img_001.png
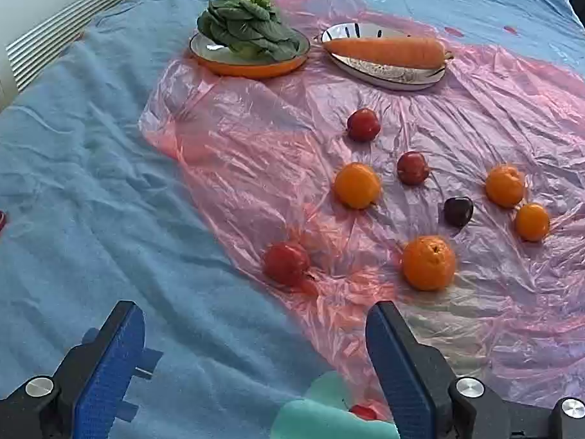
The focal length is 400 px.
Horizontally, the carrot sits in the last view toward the right.
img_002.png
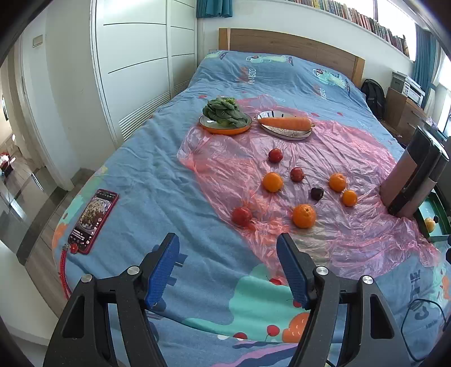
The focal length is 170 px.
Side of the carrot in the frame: right.
